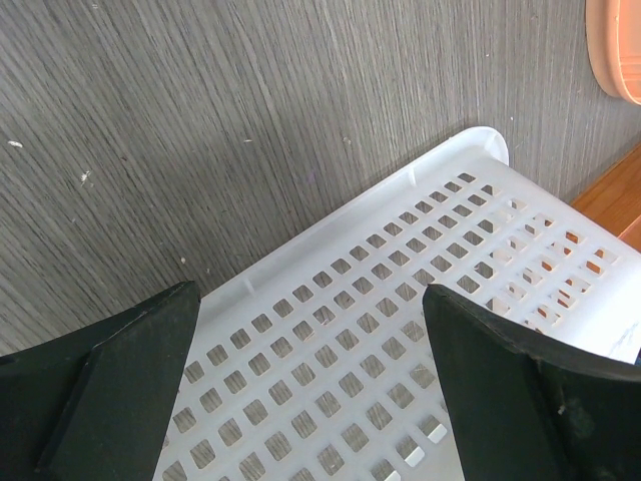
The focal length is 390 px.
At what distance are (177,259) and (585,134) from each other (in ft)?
1.02

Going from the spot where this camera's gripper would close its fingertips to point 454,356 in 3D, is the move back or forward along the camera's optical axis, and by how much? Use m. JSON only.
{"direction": "back", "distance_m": 0.031}

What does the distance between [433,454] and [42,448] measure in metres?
0.11

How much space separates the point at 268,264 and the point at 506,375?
10.7cm

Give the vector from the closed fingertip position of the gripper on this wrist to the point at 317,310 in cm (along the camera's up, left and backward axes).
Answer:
(-0.9, -0.3, -1.2)

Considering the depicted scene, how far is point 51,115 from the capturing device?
0.11 m

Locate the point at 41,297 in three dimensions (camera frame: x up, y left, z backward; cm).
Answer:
(-1.7, 8.8, -12.5)

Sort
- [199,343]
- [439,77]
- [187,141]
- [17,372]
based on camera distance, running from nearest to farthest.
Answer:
[17,372], [187,141], [199,343], [439,77]

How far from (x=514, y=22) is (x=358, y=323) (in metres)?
0.18

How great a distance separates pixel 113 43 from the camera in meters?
0.11

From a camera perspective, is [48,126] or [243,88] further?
[243,88]

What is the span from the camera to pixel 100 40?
4.32 inches

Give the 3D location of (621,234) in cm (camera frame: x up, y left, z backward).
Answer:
(0.7, -22.6, -28.7)

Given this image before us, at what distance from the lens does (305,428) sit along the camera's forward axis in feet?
0.44

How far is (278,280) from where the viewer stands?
172mm

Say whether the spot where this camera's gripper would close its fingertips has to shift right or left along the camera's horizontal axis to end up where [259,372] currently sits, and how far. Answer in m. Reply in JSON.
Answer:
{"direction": "left", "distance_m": 0.019}

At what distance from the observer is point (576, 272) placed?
0.17 metres

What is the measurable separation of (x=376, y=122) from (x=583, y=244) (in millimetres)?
108

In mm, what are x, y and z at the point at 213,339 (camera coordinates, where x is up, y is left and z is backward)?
(-37, 40, -156)

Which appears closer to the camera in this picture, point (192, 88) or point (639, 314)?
point (192, 88)

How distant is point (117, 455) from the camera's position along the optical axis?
0.09 metres

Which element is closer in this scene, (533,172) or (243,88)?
(243,88)

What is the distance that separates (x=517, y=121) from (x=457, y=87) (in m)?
0.07

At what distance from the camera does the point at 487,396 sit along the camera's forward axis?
0.10 meters

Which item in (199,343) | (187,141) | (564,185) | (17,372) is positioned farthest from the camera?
(564,185)

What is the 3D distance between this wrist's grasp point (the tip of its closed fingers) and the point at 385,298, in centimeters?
3.3

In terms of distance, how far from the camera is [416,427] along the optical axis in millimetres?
132
